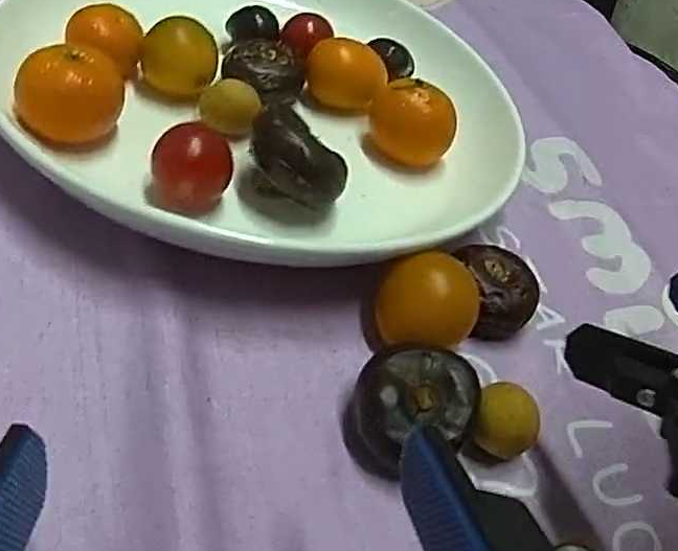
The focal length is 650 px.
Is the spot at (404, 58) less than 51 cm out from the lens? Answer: yes
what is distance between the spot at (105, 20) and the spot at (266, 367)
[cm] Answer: 17.2
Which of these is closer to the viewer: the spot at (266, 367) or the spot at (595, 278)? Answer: spot at (266, 367)
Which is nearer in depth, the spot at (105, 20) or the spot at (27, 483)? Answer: spot at (27, 483)
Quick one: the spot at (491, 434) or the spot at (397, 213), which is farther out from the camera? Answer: spot at (397, 213)
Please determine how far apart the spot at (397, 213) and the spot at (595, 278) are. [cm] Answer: 10.6
